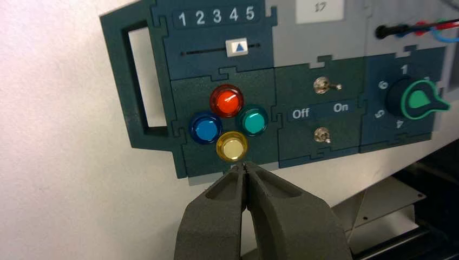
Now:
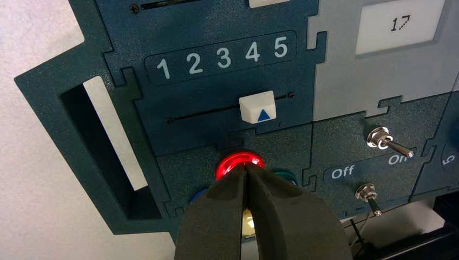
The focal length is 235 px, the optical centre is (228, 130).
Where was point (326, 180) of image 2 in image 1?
[289, 118]
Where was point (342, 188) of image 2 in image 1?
[303, 129]
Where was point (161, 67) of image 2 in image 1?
[181, 18]
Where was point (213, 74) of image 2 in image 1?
[210, 25]
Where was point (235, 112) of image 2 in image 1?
[223, 53]
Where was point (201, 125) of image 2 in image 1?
[202, 60]
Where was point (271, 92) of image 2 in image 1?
[245, 38]
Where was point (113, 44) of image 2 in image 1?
[157, 1]
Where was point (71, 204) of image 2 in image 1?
[89, 161]
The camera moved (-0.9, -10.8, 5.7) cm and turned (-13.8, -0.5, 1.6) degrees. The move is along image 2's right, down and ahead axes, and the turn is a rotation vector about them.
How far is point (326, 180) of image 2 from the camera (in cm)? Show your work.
Match in image 1: (289, 118)
Lens distortion: small
Without the rotation = (289, 118) rotated by (13.8, 0.5, -1.6) degrees = (293, 57)
Disparity in y = 57 − 180 = -123 px
Pixels from centre = 57 − 130 = -73 px
Depth = (focal length × move down − pixels from centre × move ahead) / disparity = (235 × (-10.8) − (-73) × 5.7) / (-123) = (-2538 − (-416.1)) / (-123) = -2121.9 / (-123) = 17.3 cm
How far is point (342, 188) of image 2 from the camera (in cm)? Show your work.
Match in image 1: (303, 129)
Lens distortion: small
Without the rotation = (303, 129) rotated by (13.8, 0.5, -1.6) degrees = (307, 69)
Disparity in y = 69 − 188 = -119 px
Pixels from centre = 69 − 130 = -61 px
Depth = (focal length × move down − pixels from centre × move ahead) / disparity = (235 × (-10.8) − (-61) × 5.7) / (-119) = (-2538 − (-347.7)) / (-119) = -2190.3 / (-119) = 18.4 cm
